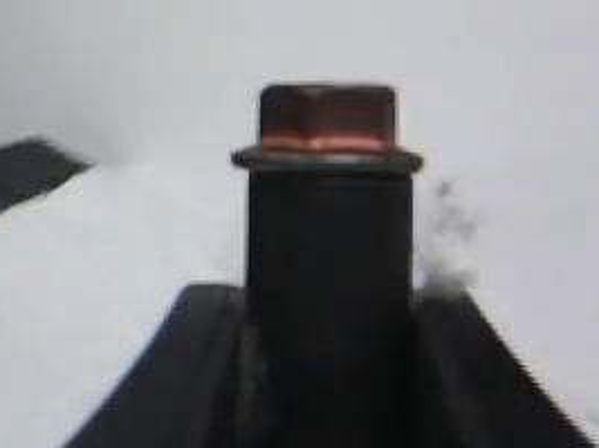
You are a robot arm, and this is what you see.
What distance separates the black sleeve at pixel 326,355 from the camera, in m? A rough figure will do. 0.11 m.
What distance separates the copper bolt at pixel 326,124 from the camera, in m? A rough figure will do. 0.11 m.
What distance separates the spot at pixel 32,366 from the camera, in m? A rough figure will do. 0.68 m.
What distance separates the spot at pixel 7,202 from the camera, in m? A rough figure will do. 0.85 m.
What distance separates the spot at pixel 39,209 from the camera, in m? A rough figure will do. 0.87 m.
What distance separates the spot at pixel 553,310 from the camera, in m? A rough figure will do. 0.71 m.
